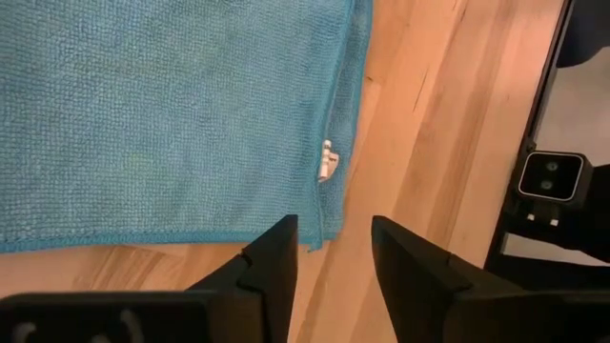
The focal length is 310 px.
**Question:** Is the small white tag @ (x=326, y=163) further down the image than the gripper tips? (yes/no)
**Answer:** No

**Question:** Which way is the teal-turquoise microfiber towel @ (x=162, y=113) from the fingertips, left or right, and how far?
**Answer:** 8.0 cm left

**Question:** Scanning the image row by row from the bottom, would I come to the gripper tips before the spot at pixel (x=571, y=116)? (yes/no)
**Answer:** Yes

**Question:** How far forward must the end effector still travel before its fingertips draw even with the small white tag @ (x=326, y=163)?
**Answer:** 8.9 cm

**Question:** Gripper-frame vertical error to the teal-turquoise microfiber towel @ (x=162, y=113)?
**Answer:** 3.2 cm up

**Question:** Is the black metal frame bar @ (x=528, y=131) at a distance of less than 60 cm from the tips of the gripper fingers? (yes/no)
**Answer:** Yes

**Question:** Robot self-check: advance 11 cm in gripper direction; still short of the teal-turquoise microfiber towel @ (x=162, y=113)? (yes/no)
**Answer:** No

